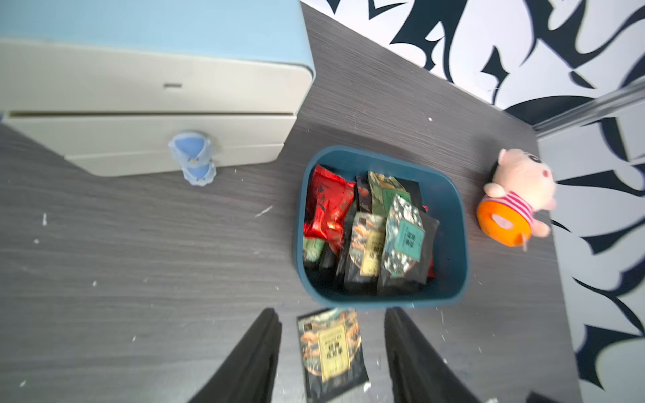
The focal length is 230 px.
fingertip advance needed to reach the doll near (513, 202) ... 28.1 centimeters.
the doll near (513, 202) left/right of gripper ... Right.
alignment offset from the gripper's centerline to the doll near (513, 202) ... Right: 32.2 centimeters and down: 10.0 centimeters.
